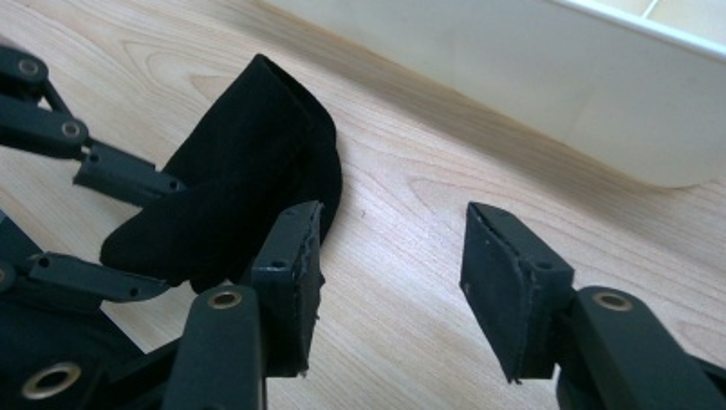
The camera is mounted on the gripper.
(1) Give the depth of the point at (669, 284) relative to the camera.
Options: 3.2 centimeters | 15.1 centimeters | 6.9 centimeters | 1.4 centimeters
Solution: 15.1 centimeters
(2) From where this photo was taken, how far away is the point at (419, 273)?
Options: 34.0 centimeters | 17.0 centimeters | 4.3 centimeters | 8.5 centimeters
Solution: 17.0 centimeters
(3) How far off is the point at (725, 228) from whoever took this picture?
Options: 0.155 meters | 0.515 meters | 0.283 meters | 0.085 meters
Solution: 0.155 meters
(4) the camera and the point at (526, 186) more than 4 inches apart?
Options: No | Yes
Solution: Yes
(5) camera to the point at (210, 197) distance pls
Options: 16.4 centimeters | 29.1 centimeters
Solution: 16.4 centimeters
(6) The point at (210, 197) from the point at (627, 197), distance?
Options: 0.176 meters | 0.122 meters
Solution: 0.176 meters
